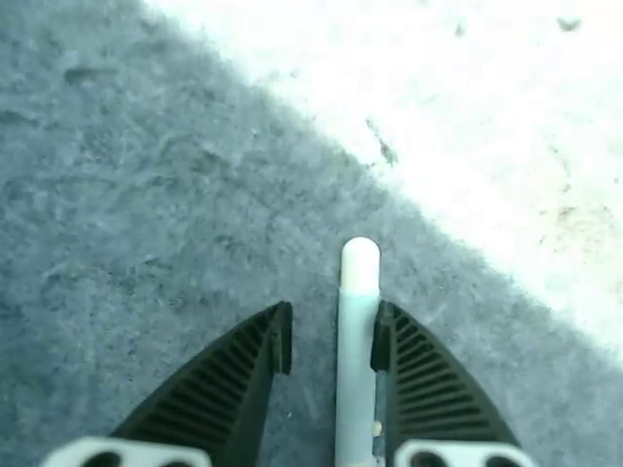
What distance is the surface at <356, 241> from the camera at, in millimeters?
The depth is 133 mm.
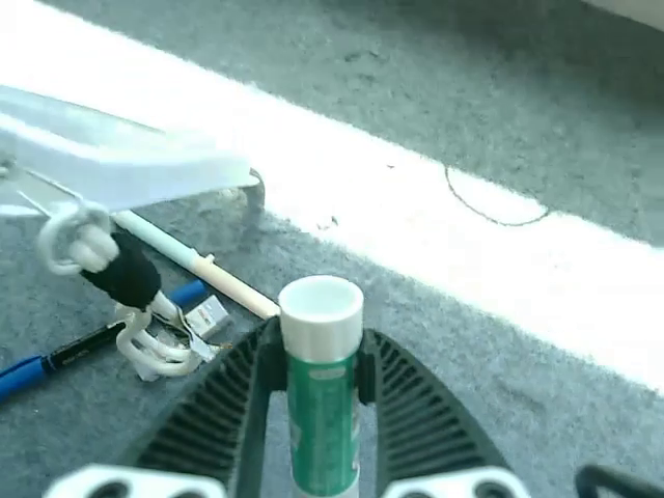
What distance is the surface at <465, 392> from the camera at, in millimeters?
The depth is 290 mm.
